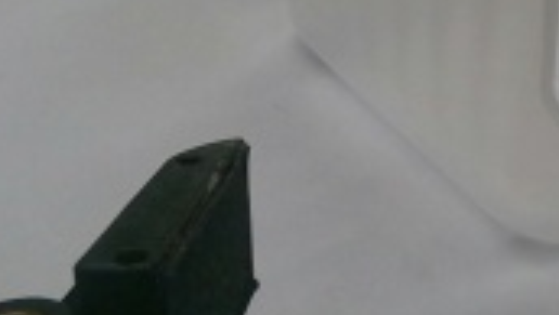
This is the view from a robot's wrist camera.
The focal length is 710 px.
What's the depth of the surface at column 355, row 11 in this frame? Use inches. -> 7.4 inches.
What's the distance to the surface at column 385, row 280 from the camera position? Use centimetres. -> 17.4 centimetres.
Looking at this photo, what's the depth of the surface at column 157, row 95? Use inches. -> 9.0 inches.
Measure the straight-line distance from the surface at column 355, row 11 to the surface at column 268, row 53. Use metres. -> 0.057 metres.
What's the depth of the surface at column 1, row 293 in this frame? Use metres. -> 0.183 metres.
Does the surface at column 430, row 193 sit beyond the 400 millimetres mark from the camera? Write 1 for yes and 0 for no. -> 0
